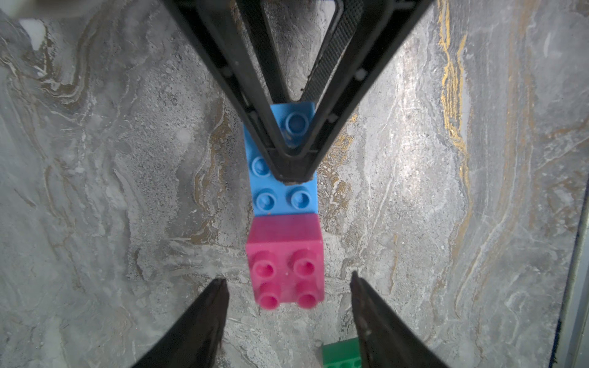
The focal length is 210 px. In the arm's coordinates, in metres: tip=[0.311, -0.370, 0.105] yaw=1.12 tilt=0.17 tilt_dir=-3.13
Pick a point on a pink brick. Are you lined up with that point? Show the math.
Pink brick: pixel (284, 273)
Where the gripper would land: (290, 290)
Error right in the image ≈ -0.002 m
Error up in the image ≈ 0.017 m
Image right, in the arm's axes = (cos(yaw), sin(yaw)) = (cos(1.12), sin(1.12)) = (0.436, 0.900)
Image up, in the arm's axes = (-sin(yaw), cos(yaw)) = (-0.900, 0.436)
Move = error right · image right + error up · image up = -0.002 · (0.436, 0.900) + 0.017 · (-0.900, 0.436) = (-0.016, 0.006) m
Target = tip + move = (0.311, -0.370) + (-0.016, 0.006) = (0.295, -0.364) m
Length of the move = √((-0.016)² + 0.006²) = 0.017 m
Lined up (within 0.02 m)? 0.017 < 0.02, so yes
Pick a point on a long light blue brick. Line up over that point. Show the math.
Long light blue brick: pixel (283, 194)
Where the gripper would land: (290, 290)
Error right in the image ≈ -0.003 m
Error up in the image ≈ 0.041 m
Image right, in the arm's axes = (cos(yaw), sin(yaw)) = (cos(1.12), sin(1.12)) = (0.436, 0.900)
Image up, in the arm's axes = (-sin(yaw), cos(yaw)) = (-0.900, 0.436)
Move = error right · image right + error up · image up = -0.003 · (0.436, 0.900) + 0.041 · (-0.900, 0.436) = (-0.038, 0.015) m
Target = tip + move = (0.311, -0.370) + (-0.038, 0.015) = (0.273, -0.355) m
Length of the move = √((-0.038)² + 0.015²) = 0.041 m
Already lined up (within 0.02 m)? 0.041 ≥ 0.02, so no
